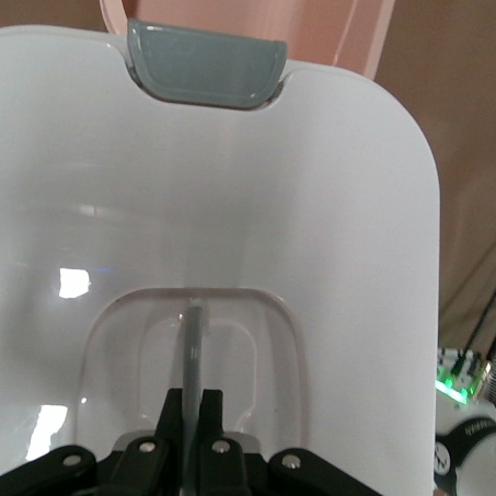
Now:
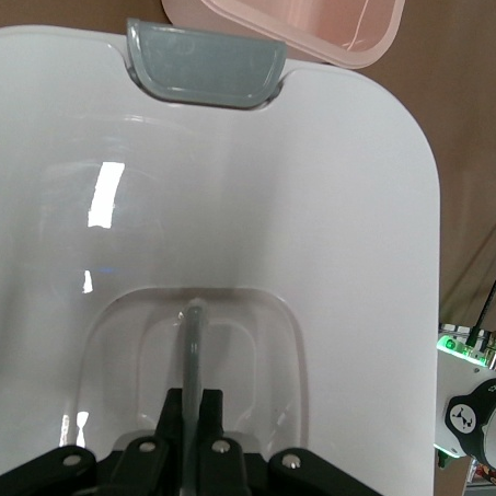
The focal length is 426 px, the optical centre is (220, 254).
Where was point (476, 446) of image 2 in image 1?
[450, 488]
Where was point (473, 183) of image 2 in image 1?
[469, 205]
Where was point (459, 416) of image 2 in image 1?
[435, 454]
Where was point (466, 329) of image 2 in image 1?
[455, 352]
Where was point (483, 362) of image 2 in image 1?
[465, 395]
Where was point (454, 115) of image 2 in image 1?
[452, 135]
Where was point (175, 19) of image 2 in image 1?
hidden
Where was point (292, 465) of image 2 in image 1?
on the gripper
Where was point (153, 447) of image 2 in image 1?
on the gripper
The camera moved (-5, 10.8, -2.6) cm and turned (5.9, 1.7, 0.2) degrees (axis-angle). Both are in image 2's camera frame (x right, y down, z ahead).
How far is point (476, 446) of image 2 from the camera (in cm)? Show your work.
Match in image 1: (450, 488)
Lens distortion: small
Corrected for the turn = (450, 488) rotated by (-5.9, -1.7, -0.2) degrees = (449, 543)
Disparity in y = 543 - 446 = 97 px
Pixels from centre = 543 - 254 = 289 px
Depth = (focal length × move down - pixels from centre × move ahead) / disparity = (426 × 10.8 - 289 × (-2.6)) / 97 = (4600.8 - (-751.4)) / 97 = 5352.2 / 97 = 55.2 cm
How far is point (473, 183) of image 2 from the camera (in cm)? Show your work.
Match in image 1: (469, 205)
Lens distortion: small
Corrected for the turn = (469, 205) rotated by (-5.9, -1.7, -0.2) degrees = (451, 249)
Disparity in y = 249 - 183 = 66 px
Pixels from centre = 249 - 254 = -5 px
Depth = (focal length × move down - pixels from centre × move ahead) / disparity = (426 × 10.8 - (-5) × (-2.6)) / 66 = (4600.8 - 13) / 66 = 4587.8 / 66 = 69.5 cm
